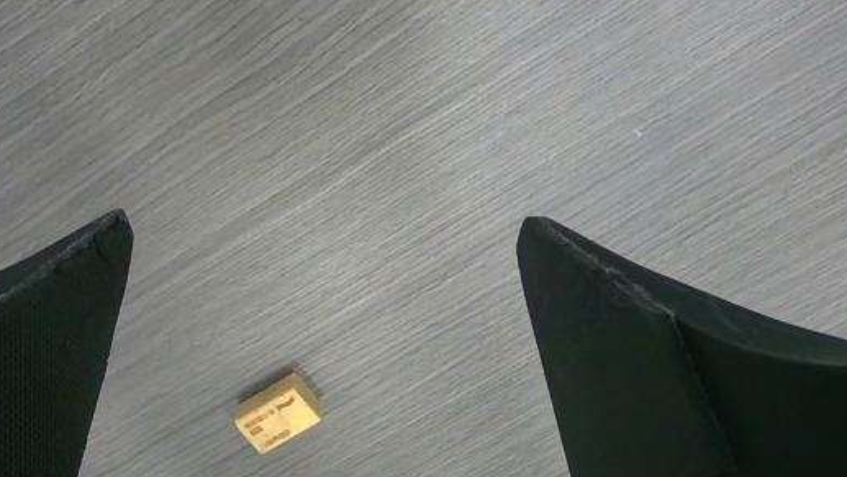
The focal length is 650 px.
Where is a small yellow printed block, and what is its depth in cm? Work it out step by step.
Pixel: (280, 412)
Edges: (243, 434), (313, 393)
Size in the image = √((313 − 243)² + (434 − 393)²) = 81 px
Physical size ≈ 3.5 cm
Distance = focal length × physical size ÷ size in the image = 650 × 3.5 ÷ 81 = 28.1 cm
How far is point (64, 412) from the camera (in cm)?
11.0
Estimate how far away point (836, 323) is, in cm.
28.8
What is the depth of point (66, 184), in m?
0.26
